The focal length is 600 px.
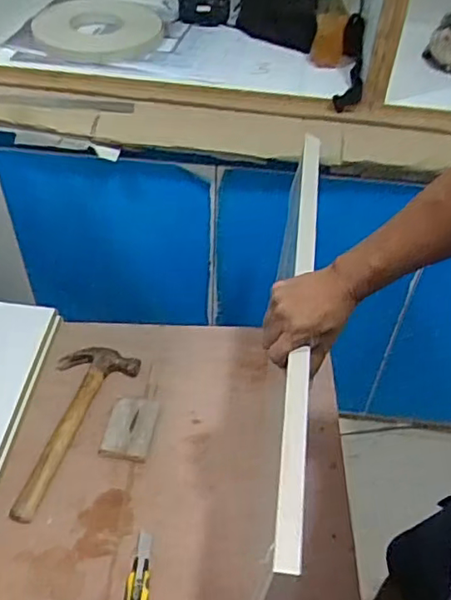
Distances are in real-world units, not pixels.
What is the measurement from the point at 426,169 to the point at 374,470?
83.0cm

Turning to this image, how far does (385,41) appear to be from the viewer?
3.177ft

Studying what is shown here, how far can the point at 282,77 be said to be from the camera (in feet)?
3.711

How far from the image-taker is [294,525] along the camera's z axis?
488mm

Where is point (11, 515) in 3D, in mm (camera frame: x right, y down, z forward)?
(-314, 316, 849)

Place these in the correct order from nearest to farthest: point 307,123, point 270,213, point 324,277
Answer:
point 324,277 → point 307,123 → point 270,213

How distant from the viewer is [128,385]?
1017mm

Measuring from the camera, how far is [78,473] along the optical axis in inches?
35.31

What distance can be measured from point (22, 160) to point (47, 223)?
0.517ft

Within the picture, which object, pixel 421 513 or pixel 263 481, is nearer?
pixel 263 481

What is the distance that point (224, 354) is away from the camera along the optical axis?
1076mm

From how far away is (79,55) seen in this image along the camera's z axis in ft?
3.658

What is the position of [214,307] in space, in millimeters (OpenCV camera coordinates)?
(-25, 17, 1333)

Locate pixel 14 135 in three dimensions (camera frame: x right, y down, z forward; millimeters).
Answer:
(-368, -285, 1064)

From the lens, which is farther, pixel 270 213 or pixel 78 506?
pixel 270 213

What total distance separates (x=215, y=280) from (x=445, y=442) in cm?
79.1

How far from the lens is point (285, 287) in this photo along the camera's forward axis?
2.084 feet

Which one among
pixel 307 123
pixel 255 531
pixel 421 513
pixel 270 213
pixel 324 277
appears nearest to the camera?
pixel 324 277

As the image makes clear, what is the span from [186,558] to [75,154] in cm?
70.9

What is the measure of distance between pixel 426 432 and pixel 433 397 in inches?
6.58

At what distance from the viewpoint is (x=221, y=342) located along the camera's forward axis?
1.089 metres

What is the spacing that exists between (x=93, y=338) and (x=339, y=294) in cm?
56.8

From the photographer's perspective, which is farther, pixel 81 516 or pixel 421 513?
pixel 421 513
